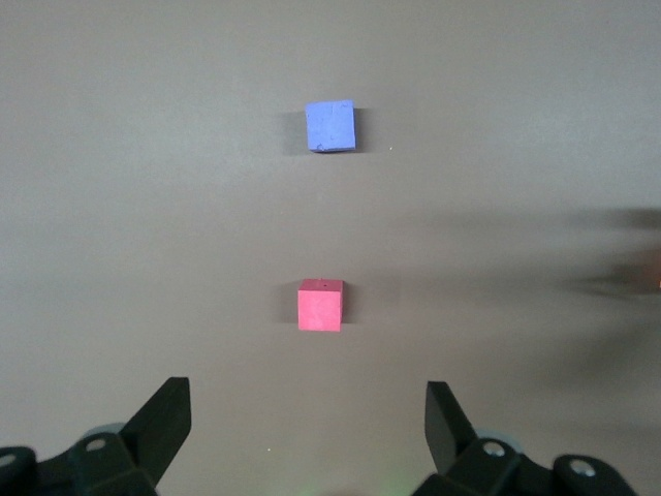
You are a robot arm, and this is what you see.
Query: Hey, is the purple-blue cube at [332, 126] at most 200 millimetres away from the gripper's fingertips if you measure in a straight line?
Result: No.
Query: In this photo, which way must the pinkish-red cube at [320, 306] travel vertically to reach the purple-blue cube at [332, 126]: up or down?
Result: Up.
